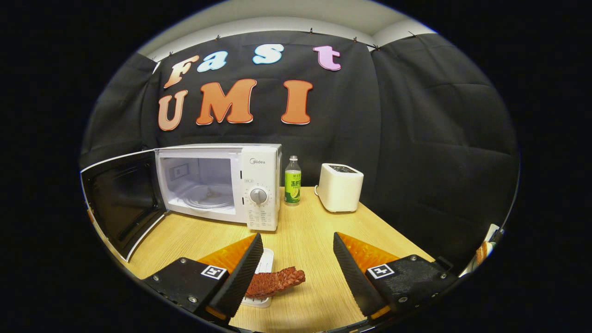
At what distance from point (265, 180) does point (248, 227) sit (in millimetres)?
162

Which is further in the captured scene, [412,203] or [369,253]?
[412,203]

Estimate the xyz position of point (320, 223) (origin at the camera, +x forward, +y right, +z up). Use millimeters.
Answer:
(420, 73, -187)

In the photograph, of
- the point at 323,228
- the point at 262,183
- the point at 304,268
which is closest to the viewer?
the point at 304,268

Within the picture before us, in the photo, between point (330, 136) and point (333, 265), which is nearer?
point (333, 265)

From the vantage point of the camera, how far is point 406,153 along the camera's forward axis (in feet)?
2.037

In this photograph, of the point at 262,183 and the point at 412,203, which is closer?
the point at 262,183

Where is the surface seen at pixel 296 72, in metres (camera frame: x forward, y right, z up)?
(0.629, -0.004, 0.584)

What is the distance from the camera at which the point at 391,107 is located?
0.663 meters

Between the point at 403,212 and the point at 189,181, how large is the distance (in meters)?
1.070

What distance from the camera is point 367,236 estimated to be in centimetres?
34.1

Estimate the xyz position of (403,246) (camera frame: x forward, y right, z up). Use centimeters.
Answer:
(26.6, 28.6, -23.4)

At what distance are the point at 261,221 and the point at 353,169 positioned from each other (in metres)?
0.373

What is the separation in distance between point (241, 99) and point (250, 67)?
0.764 feet

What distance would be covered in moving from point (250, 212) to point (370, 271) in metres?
0.320

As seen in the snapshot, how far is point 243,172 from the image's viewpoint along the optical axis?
1.016ft

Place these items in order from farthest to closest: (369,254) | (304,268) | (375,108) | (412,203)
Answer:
1. (375,108)
2. (412,203)
3. (304,268)
4. (369,254)

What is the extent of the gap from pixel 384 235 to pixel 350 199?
18.2 centimetres

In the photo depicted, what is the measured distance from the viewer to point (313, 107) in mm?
689

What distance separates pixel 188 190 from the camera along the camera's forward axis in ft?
1.490

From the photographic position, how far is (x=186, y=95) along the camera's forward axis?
57.7 cm

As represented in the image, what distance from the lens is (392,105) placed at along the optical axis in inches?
25.66

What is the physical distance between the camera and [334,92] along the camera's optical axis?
2.225 ft
